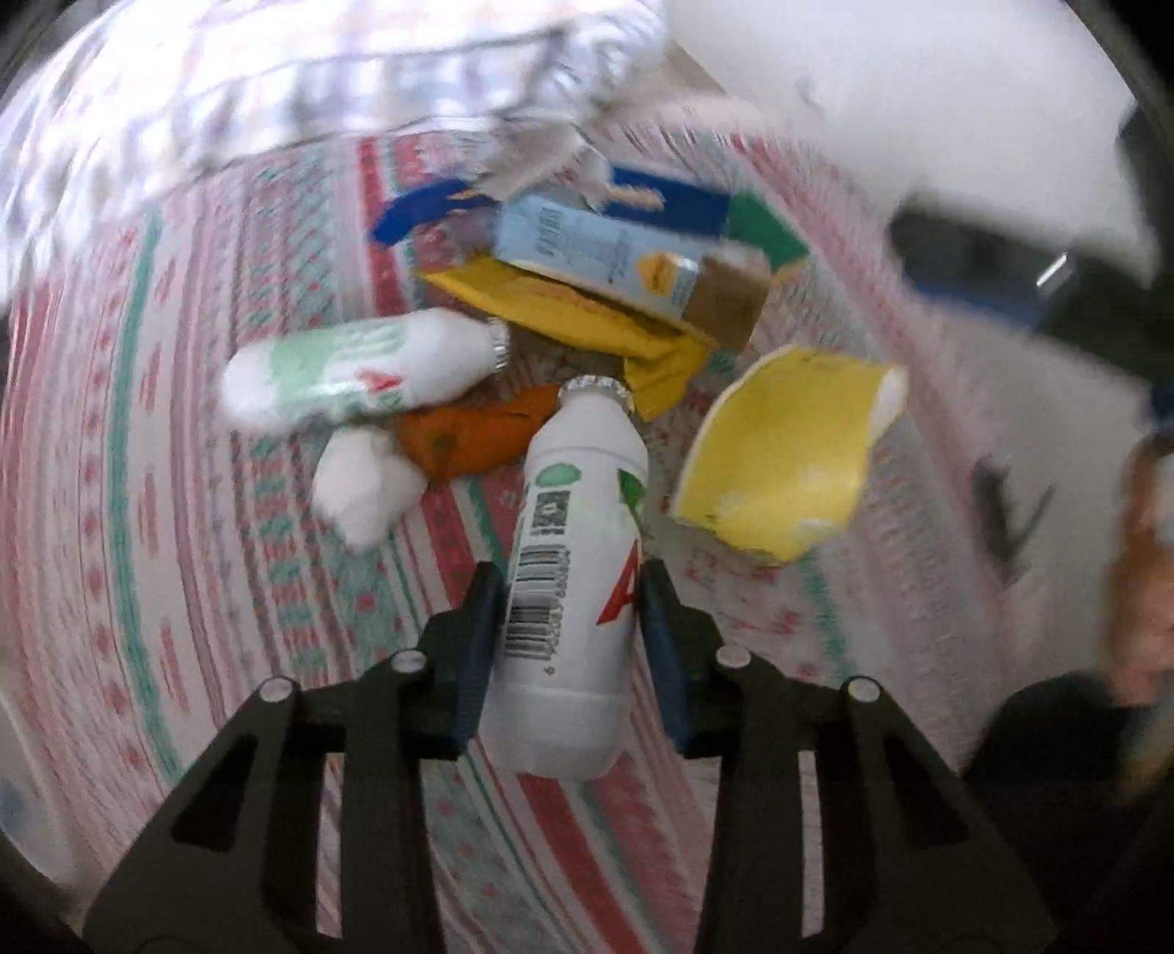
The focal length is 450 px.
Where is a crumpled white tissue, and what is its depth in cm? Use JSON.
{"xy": [364, 483], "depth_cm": 14.5}
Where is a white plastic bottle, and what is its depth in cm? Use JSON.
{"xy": [577, 558], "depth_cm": 10.4}
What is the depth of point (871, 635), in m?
0.19
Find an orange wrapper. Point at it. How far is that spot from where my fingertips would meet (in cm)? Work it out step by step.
Where the fingertips would meet: pixel (567, 580), depth ≈ 13.1 cm
Orange wrapper: pixel (470, 436), depth ≈ 16.2 cm
Forward = object depth - fingertip depth = 16.2 - 13.1 = 3.1 cm
Right of the fingertips ≈ -3.5 cm
Down from the fingertips ≈ -4.4 cm
Total distance = sqrt(forward^2 + right^2 + down^2) = sqrt(3.1^2 + (-3.5)^2 + (-4.4)^2) = 6.4 cm
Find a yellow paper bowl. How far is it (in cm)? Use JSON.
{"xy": [786, 447], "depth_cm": 14.7}
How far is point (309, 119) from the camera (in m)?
0.17
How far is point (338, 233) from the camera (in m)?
0.20
